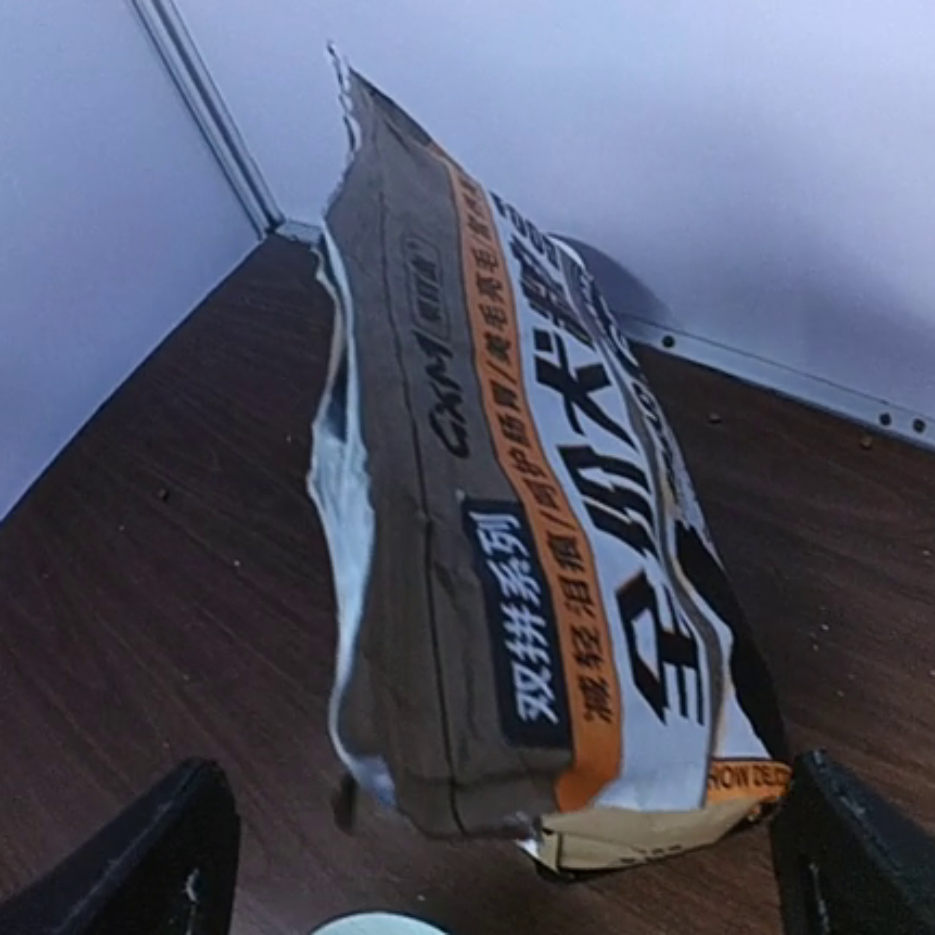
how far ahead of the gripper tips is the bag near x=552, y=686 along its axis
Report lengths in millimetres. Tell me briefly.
Roughly 53 mm.
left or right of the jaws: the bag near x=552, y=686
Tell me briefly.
Pretty sure it's right.
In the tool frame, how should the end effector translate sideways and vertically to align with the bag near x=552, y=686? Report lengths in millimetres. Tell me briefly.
Move the gripper 11 mm right and 29 mm down.
